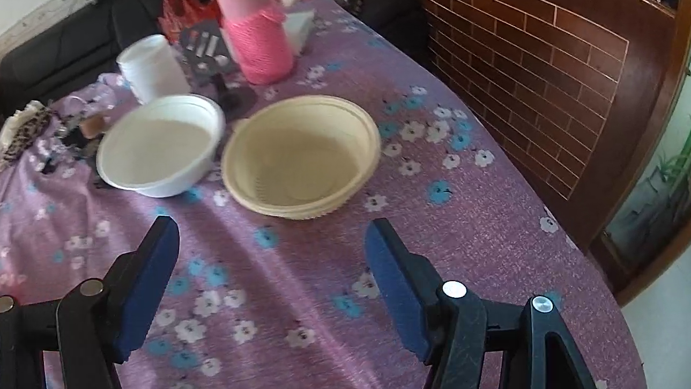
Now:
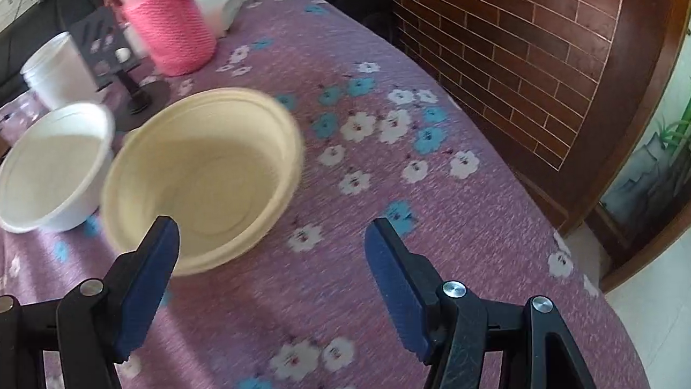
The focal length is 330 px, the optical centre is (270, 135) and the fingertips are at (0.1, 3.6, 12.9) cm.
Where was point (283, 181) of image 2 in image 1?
[365, 164]
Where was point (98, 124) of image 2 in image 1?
[208, 113]
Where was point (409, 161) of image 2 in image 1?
[447, 154]
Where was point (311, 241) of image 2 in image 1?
[380, 205]
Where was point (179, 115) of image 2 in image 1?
[281, 112]
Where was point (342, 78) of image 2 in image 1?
[400, 96]
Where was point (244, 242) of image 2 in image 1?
[330, 203]
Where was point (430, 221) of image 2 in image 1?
[461, 193]
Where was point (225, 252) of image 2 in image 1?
[317, 210]
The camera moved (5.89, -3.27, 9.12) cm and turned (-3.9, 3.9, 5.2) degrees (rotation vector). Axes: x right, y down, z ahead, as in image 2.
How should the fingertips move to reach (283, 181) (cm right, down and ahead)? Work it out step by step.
In image 1: (365, 164)
Lens distortion: too large to triangulate
Estimated depth ≈ 18.2 cm
Right of the camera = (x − centre x) × depth ÷ focal length = (283 − 270) × 18.2 ÷ 330 = 0.7 cm
Down from the camera = (y − centre y) × depth ÷ focal length = (181 − 135) × 18.2 ÷ 330 = 2.5 cm
Offset = (right, down, depth) − fingertips = (0.7, 2.5, 18.2) − (0.1, 3.6, 12.9) = (0.6, -1.1, 5.3) cm
Is that point where the fingertips would close? no
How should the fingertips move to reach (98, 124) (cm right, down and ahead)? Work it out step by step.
In image 1: (208, 113)
Lens distortion: too large to triangulate
Estimated depth ≈ 28.7 cm
Right of the camera ≈ -16.5 cm
Down from the camera ≈ -1.0 cm
Offset = (right, down, depth) − fingertips = (-16.5, -1.0, 28.7) − (0.1, 3.6, 12.9) = (-16.6, -4.6, 15.8) cm
Is that point where the fingertips would close? no
